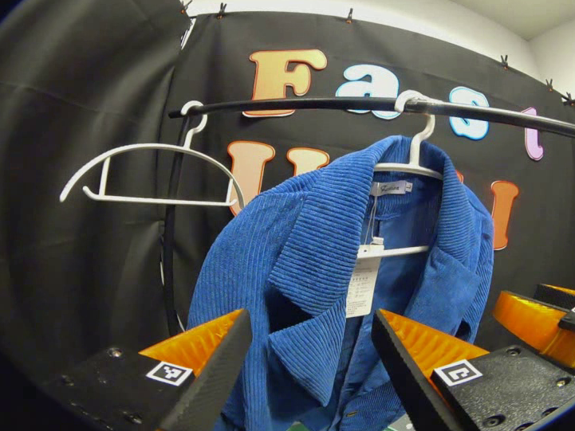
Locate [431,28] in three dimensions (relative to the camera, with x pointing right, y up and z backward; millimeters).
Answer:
(656, 996, -737)

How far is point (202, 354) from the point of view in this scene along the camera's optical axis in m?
0.097

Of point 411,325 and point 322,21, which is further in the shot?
point 322,21

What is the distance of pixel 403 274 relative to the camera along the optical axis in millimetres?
265

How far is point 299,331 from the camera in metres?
0.174

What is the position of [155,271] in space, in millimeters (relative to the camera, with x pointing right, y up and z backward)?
(-498, -247, -854)

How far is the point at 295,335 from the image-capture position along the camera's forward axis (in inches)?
6.83

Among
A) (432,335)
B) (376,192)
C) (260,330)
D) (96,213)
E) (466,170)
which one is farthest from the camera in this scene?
(466,170)

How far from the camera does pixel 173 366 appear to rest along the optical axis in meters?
0.082

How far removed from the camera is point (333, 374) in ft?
0.641

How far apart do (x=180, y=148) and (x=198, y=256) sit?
642 millimetres

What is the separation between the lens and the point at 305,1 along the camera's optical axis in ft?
2.452

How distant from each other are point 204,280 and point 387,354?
137 millimetres

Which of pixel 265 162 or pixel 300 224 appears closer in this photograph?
pixel 300 224

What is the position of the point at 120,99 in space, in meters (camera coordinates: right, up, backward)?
(-0.535, 0.385, -0.588)

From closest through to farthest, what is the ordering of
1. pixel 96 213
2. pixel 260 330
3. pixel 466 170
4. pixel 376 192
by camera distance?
pixel 260 330, pixel 376 192, pixel 96 213, pixel 466 170

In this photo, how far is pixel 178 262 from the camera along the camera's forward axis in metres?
0.906

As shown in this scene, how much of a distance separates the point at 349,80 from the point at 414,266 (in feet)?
2.620

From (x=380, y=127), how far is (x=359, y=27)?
0.541m

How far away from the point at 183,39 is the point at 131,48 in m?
0.368

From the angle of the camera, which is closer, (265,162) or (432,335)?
(432,335)

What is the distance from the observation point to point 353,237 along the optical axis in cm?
17.4

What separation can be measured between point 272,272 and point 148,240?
82.0cm
